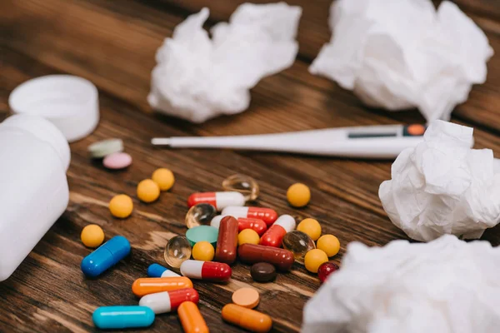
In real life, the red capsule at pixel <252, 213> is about 19 mm long.
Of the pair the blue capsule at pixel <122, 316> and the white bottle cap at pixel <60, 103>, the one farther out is the white bottle cap.
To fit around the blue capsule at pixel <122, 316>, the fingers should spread 6 mm.
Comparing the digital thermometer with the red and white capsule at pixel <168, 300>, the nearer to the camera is the red and white capsule.
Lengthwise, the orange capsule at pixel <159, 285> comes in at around 20 mm.
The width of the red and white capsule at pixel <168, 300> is 6 mm.
